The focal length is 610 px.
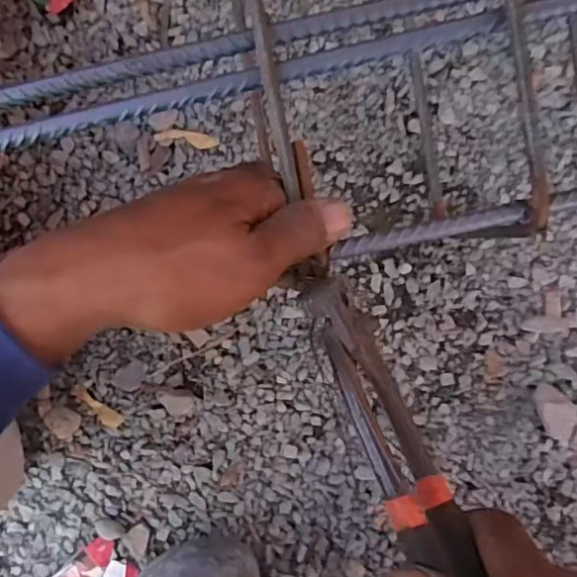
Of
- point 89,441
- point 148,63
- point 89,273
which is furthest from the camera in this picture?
point 89,441

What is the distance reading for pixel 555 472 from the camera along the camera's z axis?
1.636 feet

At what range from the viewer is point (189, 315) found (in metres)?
0.238

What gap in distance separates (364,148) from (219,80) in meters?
0.230

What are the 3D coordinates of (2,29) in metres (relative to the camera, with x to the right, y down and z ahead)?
(-0.221, -0.199, 0.463)

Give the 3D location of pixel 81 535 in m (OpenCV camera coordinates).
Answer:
(-0.170, 0.204, 0.472)

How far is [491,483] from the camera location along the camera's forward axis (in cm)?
49.2

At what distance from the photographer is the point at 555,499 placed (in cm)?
50.0

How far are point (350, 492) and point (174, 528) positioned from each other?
14.8 cm

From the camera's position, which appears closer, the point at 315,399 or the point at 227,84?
the point at 227,84

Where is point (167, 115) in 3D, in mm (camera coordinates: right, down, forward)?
(-94, -132, 470)

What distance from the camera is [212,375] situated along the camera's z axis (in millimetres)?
480

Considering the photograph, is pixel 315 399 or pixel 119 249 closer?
pixel 119 249

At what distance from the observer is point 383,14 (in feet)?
0.964

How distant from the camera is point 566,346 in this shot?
0.493m

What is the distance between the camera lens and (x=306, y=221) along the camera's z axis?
0.883ft

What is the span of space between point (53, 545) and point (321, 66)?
41.8cm

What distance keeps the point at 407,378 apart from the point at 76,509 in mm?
289

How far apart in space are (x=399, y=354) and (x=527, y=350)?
0.097 meters

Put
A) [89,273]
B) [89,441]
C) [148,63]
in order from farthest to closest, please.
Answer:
[89,441] > [148,63] > [89,273]

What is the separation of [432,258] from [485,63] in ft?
0.500

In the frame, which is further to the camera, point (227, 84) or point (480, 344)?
point (480, 344)

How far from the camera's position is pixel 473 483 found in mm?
493
